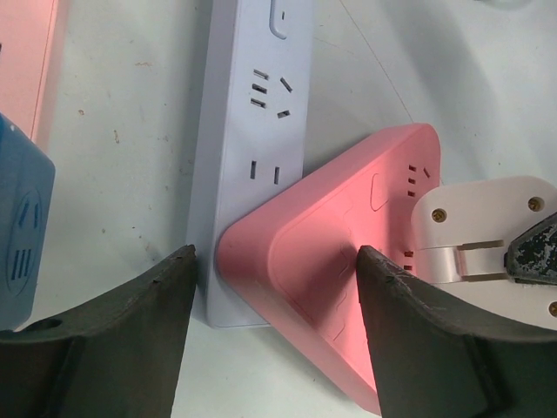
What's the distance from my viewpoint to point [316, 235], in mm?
135 mm

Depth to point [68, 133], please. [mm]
161 mm

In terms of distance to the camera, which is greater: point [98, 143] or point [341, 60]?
Point [341, 60]

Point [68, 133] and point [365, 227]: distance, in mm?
133 mm

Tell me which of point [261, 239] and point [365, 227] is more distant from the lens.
Point [365, 227]

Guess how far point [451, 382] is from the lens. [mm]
68 mm

